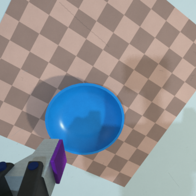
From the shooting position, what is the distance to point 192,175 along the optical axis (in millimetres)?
316

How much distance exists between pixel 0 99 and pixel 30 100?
0.115ft

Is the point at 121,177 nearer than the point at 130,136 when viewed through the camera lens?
No

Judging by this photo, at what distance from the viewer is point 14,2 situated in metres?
0.22

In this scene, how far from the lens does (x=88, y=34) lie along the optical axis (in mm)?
236

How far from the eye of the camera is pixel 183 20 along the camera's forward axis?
237mm

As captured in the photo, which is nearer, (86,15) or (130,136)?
(86,15)

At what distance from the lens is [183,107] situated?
27.5cm

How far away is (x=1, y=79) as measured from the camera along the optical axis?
0.809 feet

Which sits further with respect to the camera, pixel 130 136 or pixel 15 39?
pixel 130 136

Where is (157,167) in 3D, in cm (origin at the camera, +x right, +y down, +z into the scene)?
(9.4, 11.1, 30.6)

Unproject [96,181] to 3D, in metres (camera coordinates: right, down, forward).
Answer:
(-0.002, 0.130, 0.305)

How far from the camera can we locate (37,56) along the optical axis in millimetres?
241

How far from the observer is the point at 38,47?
238 millimetres

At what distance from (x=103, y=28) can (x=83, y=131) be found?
0.446 ft

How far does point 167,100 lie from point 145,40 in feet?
0.29

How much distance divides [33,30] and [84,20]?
59mm

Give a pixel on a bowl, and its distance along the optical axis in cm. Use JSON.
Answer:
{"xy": [84, 118], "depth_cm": 26.6}
